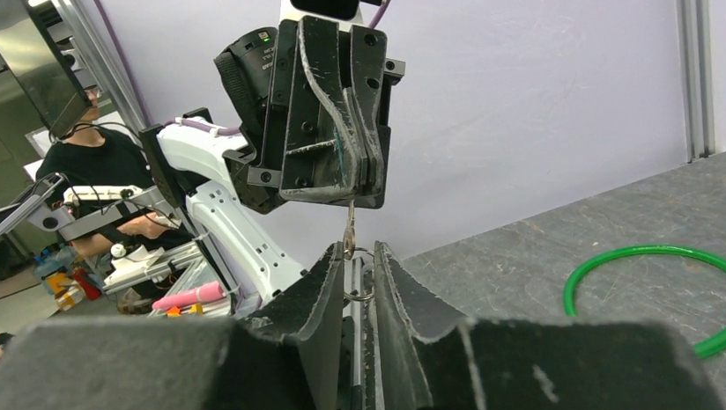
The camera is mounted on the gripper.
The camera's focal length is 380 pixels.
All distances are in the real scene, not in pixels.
Say how far pixel (x=351, y=377) is from pixel (x=143, y=90). No need to be exact.
Answer: Around 64 cm.
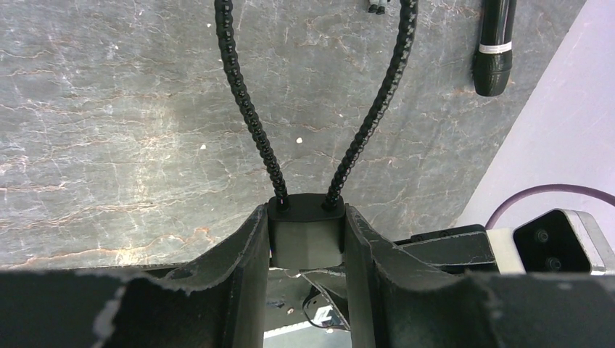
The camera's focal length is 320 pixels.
Say how far the lock at (x=306, y=240) is from pixel (x=127, y=201). No need to be exact.
Answer: Around 19 cm.
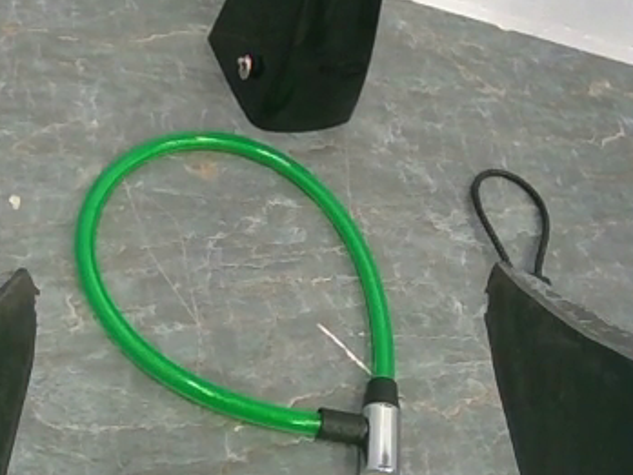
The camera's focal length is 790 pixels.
Say how far pixel (x=82, y=188) is from the chrome barrel at (x=377, y=426). No need to be exact.
Answer: Around 23 cm.
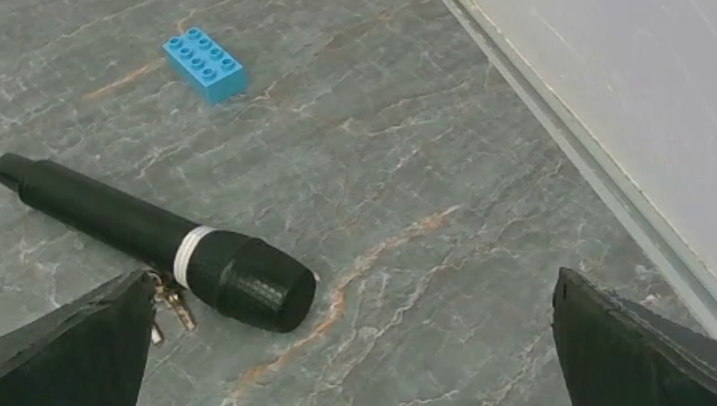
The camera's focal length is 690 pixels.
Say how far the blue brick at (x=205, y=64) is from pixel (x=18, y=394). No need to be exact.
Answer: Around 43 cm.
